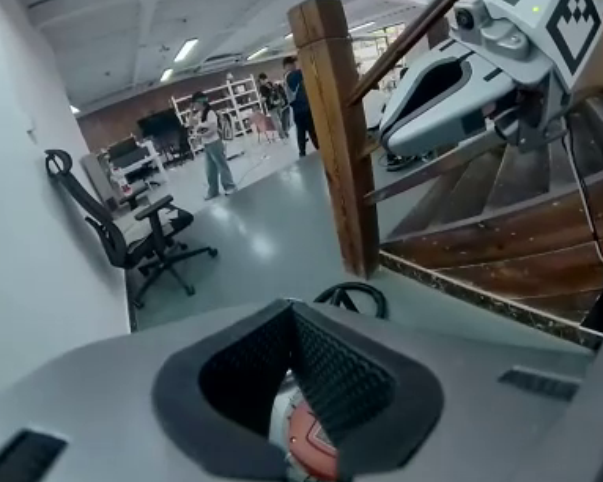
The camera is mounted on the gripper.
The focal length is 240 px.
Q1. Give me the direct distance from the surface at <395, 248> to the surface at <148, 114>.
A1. 6.32 metres.

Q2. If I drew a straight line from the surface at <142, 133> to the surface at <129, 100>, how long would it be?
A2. 0.90 metres.

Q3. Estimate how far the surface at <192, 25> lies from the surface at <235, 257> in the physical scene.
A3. 4.07 metres.

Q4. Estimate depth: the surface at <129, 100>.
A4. 4.22 metres.

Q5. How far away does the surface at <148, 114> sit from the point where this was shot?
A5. 4.67 metres.

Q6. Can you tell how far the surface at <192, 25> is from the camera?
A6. 2.74 metres.

